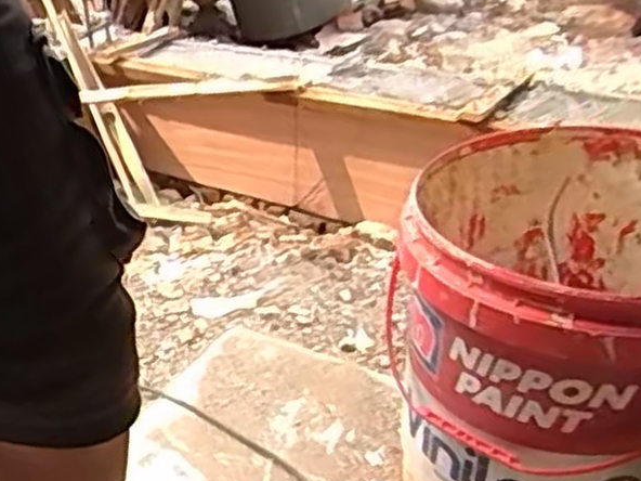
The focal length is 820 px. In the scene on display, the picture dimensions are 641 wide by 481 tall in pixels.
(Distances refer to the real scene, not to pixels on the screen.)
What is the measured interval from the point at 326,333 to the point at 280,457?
1.007 feet

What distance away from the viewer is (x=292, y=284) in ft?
4.753

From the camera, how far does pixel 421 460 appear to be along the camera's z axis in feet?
2.969

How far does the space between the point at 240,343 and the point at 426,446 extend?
1.408ft

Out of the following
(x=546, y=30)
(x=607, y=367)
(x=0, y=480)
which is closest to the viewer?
(x=0, y=480)

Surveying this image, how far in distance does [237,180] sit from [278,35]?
26.15 inches

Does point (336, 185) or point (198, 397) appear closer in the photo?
point (198, 397)

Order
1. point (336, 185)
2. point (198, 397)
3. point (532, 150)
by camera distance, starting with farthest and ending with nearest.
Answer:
point (336, 185) → point (198, 397) → point (532, 150)

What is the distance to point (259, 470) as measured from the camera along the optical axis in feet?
3.323

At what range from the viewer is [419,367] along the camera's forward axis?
33.18 inches

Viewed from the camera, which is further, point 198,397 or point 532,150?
point 198,397

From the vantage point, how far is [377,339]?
1.295 metres

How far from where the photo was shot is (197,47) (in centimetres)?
184.4

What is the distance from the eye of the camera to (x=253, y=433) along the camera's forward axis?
106.7 centimetres

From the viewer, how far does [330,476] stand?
1012mm

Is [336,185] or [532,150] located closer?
[532,150]

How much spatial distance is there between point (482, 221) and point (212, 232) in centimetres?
71.9

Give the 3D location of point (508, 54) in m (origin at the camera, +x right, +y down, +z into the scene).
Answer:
(0.394, -0.409, 2.105)

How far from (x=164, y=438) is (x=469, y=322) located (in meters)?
0.493

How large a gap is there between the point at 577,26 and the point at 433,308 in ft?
5.248

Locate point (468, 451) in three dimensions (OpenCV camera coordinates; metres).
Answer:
(0.133, 0.202, 0.826)

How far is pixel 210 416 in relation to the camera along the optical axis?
3.592 ft

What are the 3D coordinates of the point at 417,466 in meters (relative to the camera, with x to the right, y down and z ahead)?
(0.099, 0.244, 0.920)
